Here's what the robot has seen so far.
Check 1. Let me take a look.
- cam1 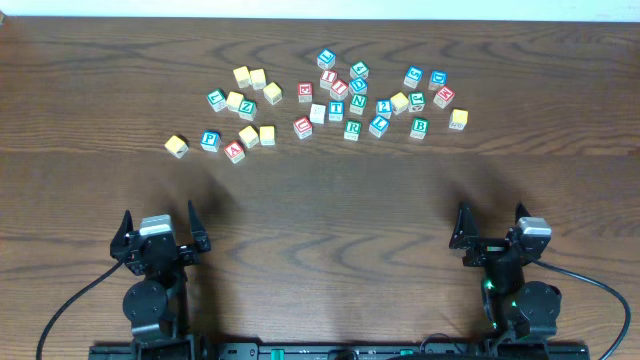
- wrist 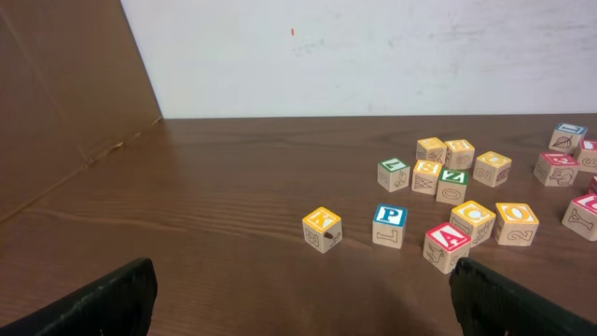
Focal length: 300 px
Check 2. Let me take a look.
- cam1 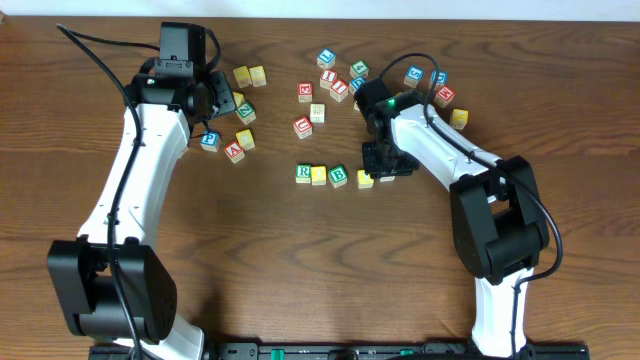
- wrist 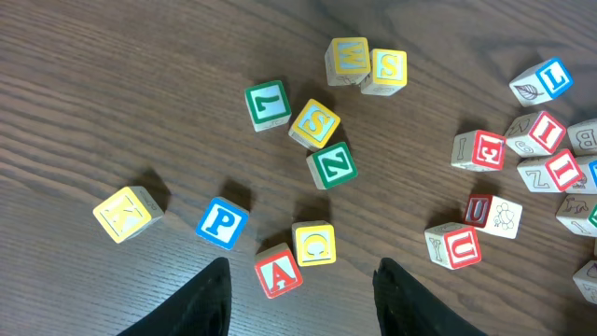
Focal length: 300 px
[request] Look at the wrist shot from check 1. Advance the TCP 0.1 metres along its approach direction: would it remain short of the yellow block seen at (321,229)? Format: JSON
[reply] {"answer": true}
